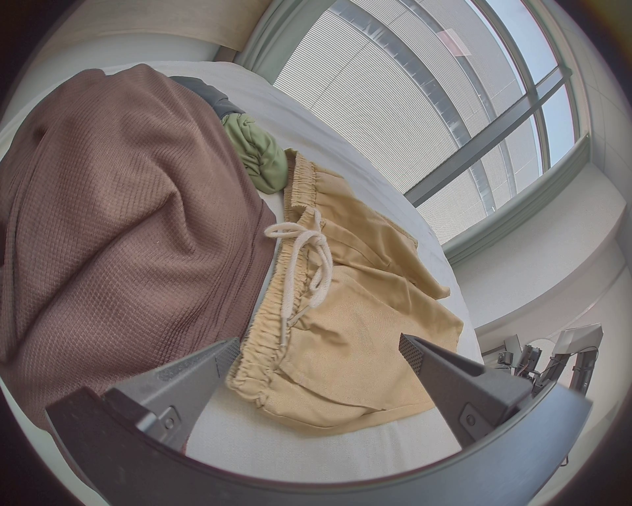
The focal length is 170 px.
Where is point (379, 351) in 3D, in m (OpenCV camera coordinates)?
(0.079, 0.122, 0.188)

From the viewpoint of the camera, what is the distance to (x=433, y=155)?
42.79 inches

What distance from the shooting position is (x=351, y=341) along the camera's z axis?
0.167 m

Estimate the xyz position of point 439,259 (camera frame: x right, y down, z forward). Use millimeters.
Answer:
(682, 33, 817)

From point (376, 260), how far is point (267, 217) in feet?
0.503

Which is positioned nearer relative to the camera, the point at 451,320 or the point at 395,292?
the point at 395,292

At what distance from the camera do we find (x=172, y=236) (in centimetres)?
8.5

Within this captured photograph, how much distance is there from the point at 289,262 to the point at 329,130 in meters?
0.854

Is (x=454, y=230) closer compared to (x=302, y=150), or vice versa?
(x=302, y=150)

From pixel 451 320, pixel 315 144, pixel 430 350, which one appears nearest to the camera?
pixel 430 350

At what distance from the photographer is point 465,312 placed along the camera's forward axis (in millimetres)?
720

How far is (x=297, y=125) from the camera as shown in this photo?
431mm

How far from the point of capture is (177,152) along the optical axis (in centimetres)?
9.3

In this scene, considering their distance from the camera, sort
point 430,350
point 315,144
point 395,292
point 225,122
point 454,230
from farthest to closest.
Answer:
point 454,230 > point 315,144 > point 395,292 > point 225,122 > point 430,350

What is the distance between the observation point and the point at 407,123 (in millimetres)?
926

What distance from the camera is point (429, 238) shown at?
0.921 m

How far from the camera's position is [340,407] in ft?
0.398

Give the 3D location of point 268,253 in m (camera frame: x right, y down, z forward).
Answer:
(-0.045, 0.000, 0.158)

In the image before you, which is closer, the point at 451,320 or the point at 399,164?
the point at 451,320

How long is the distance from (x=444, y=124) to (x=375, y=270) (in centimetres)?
145.9

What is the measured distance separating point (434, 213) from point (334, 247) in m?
1.621

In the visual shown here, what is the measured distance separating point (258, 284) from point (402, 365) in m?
0.222

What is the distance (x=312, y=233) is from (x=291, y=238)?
2.3cm
